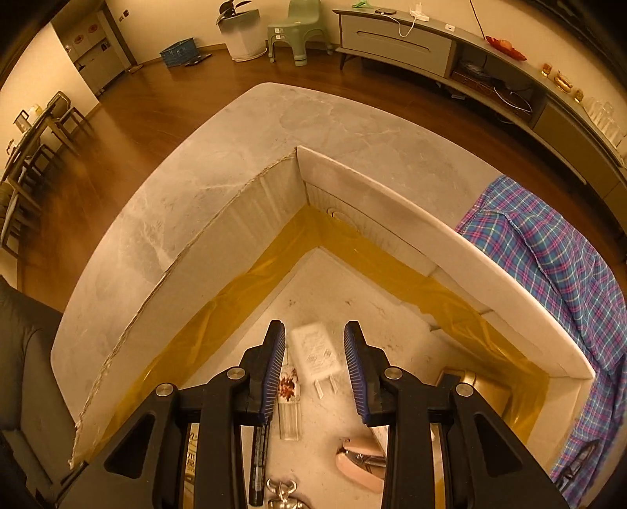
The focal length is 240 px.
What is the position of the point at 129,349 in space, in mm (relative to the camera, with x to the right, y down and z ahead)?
(-92, 42, 90)

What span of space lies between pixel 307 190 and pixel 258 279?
69 mm

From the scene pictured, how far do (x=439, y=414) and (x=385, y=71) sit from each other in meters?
1.704

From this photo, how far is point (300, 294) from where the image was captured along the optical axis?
0.208 meters

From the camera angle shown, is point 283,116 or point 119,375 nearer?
point 119,375

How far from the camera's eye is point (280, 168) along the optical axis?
0.368ft

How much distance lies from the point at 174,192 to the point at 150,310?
0.809 ft

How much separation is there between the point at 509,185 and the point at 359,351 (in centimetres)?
30.7

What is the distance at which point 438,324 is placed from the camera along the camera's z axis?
0.162 meters

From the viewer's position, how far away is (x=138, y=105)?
4.742 feet

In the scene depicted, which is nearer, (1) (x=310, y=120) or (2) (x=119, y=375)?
(2) (x=119, y=375)

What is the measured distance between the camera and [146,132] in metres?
1.172

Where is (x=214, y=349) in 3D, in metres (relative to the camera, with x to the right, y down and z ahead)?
(-0.077, 0.066, 0.170)

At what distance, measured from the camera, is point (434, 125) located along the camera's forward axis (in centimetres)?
89.8

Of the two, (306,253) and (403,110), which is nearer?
(306,253)

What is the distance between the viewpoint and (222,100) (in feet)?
3.754

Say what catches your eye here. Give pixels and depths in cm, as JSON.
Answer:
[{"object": "charger", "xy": [316, 352], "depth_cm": 17.0}, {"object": "box", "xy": [483, 280], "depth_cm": 8.6}]

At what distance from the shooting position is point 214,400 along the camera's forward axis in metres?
0.062
